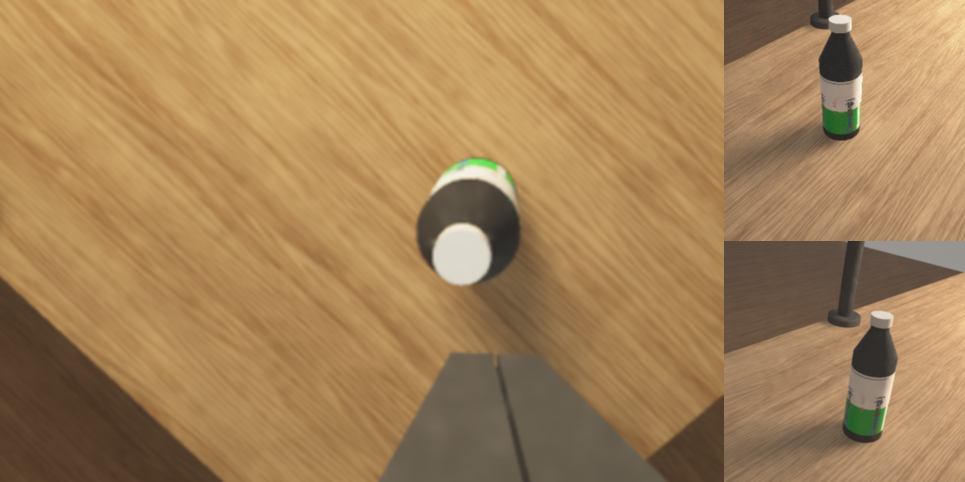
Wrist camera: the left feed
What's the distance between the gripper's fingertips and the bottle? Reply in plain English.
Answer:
That's about 11.1 inches.
